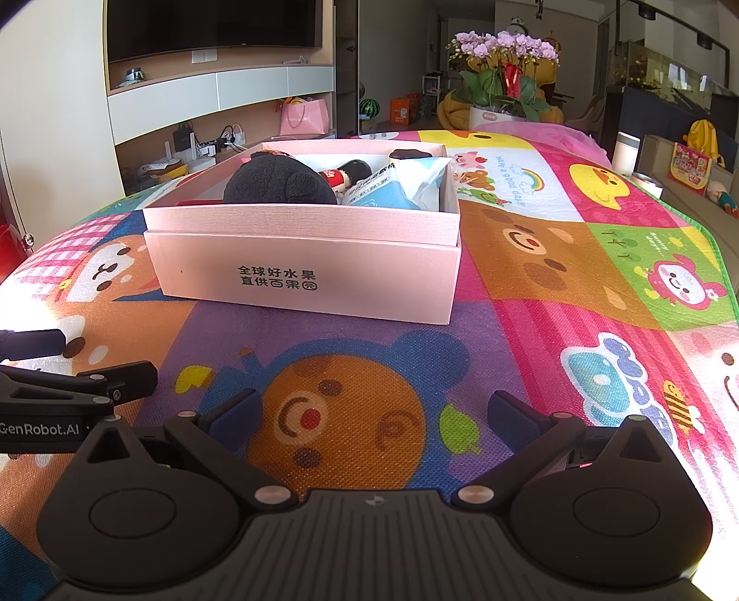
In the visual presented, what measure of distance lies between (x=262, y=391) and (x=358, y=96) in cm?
278.2

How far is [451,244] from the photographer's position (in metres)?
0.165

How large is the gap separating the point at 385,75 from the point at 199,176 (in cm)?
413.5

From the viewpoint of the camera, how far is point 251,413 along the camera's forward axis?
0.115m

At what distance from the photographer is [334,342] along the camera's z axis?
18.5 cm

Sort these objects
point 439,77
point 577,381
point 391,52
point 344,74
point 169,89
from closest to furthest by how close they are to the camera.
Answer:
point 577,381 → point 169,89 → point 344,74 → point 391,52 → point 439,77

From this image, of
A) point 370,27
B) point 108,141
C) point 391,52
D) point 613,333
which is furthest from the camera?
point 391,52

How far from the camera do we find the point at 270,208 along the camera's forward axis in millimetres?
165

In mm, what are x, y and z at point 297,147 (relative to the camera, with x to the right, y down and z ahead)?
(-78, -164, 311)

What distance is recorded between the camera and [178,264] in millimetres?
195

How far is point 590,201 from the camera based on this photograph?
0.402m

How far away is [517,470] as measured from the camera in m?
0.063

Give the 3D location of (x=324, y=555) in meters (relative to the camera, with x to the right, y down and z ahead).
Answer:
(-0.008, 0.036, 0.041)

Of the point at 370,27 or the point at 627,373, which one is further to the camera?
the point at 370,27

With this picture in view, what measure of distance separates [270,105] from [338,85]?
585 mm

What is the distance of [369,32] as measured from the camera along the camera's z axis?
267.8cm

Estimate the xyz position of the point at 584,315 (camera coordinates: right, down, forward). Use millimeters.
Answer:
(148, 2, 212)

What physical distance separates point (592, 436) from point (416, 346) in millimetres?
114

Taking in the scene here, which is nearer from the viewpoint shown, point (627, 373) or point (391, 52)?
point (627, 373)

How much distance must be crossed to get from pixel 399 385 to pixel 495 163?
424 millimetres

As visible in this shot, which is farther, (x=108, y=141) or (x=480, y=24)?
(x=480, y=24)

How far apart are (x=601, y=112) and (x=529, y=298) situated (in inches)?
157.26

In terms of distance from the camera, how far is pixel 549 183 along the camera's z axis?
425 mm
